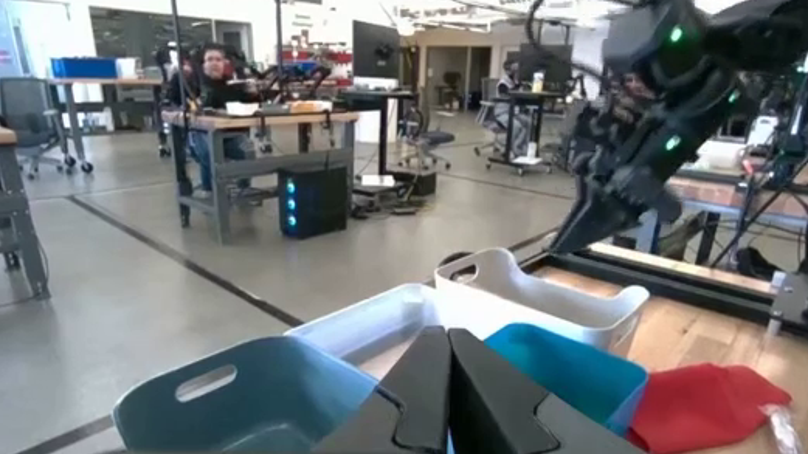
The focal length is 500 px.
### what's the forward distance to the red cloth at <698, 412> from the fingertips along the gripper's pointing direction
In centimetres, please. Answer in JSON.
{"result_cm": 28.4}

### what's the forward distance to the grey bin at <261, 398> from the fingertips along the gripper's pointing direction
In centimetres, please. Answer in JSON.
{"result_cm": 25.0}

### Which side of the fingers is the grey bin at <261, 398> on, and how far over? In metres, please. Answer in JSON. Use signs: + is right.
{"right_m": -0.124}

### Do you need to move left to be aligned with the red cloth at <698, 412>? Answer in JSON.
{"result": false}

